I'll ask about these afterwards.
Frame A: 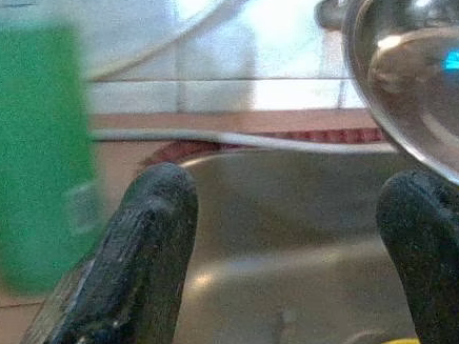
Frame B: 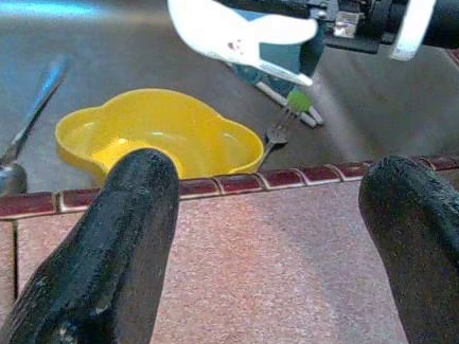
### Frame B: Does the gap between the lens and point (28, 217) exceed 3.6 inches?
Yes

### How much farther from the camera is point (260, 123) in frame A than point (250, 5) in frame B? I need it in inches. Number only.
10.6

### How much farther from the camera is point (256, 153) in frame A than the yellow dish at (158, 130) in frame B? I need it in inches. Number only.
3.7

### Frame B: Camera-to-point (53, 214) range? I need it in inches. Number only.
5.7

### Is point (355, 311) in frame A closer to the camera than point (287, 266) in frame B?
No

